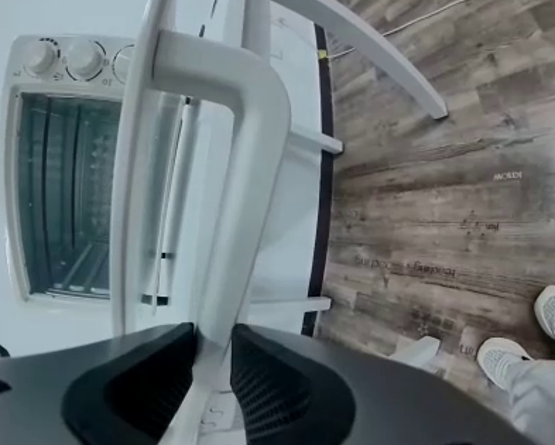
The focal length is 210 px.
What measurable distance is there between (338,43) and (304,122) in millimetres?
588

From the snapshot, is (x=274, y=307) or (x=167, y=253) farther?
(x=274, y=307)

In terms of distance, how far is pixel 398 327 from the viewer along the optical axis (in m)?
0.72

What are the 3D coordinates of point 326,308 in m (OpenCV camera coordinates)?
(0.239, 0.392, 0.975)

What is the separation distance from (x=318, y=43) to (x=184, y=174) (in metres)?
1.34

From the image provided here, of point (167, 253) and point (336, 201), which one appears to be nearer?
point (167, 253)

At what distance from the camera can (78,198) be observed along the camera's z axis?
0.34m

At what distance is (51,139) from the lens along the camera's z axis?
20.2cm

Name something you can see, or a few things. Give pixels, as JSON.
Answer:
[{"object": "thin white bar handle", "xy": [246, 192]}]

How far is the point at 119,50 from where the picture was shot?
0.16 m

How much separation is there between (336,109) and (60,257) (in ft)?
4.11

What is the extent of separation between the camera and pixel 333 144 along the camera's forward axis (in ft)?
3.22

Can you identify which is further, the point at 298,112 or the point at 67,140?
the point at 298,112

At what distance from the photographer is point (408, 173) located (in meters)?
0.76

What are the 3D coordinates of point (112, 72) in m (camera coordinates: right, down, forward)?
(-0.177, -0.180, 0.167)

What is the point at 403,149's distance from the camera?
30.75 inches

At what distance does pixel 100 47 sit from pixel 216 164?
217mm

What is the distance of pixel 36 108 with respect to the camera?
0.484 ft
